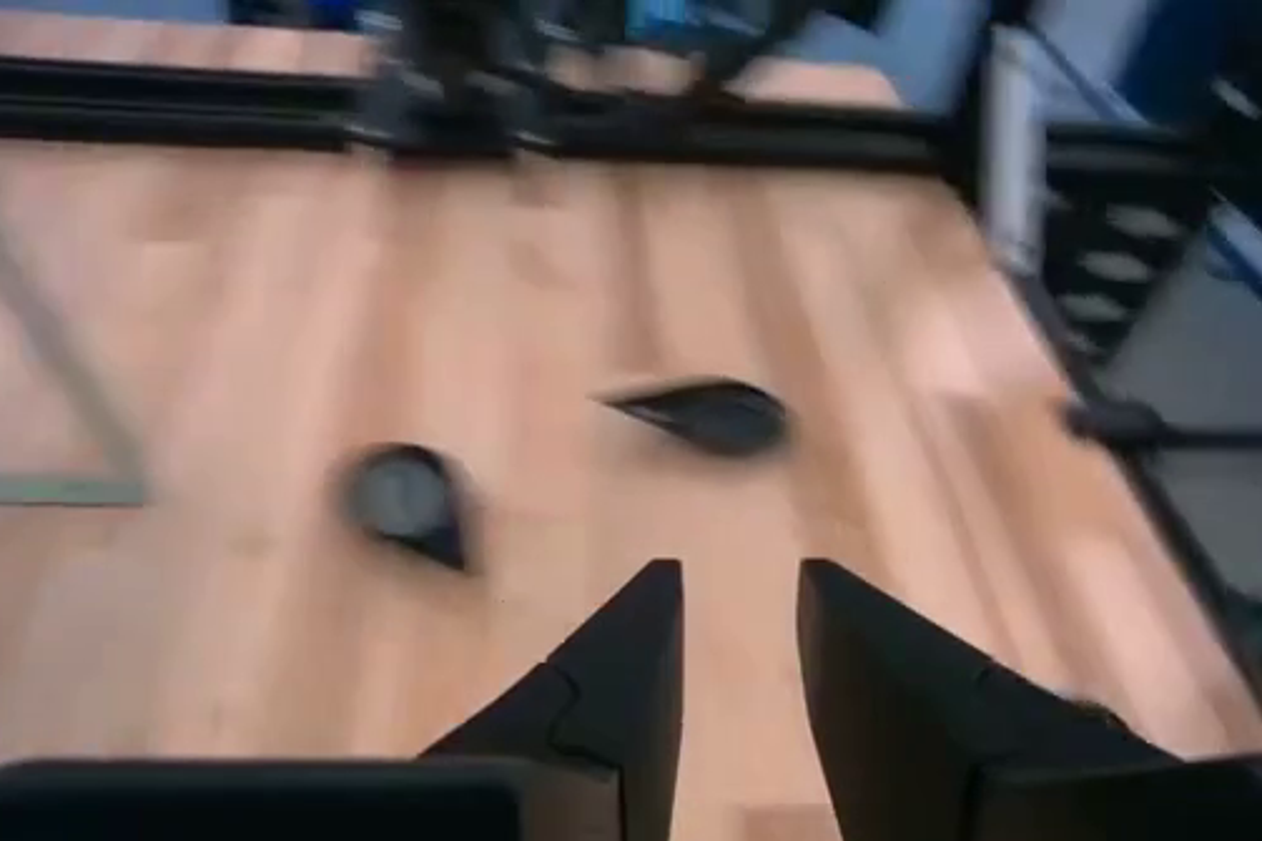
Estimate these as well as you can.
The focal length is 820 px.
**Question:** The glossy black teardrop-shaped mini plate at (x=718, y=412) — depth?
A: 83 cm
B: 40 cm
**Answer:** B

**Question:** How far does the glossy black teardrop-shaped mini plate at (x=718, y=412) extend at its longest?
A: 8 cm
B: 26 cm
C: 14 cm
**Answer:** A

